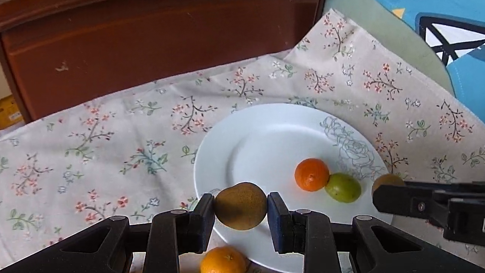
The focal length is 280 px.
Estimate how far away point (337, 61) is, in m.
0.409
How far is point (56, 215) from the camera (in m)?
0.214
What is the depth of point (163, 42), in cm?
31.4
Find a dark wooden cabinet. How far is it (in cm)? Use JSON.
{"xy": [153, 23], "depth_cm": 28.9}
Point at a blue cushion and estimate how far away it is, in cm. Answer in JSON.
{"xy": [448, 16], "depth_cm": 24.7}
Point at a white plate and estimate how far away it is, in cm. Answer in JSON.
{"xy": [242, 143], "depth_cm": 29.7}
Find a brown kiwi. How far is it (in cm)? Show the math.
Position in the image: (240, 205)
Opposite edges: (240, 183), (240, 230)
Size in pixels = 230 − 183 = 47 px
Physical size ≈ 2.6 cm
Distance = focal length × physical size ÷ size in pixels = 280 × 2.6 ÷ 47 = 15.5 cm
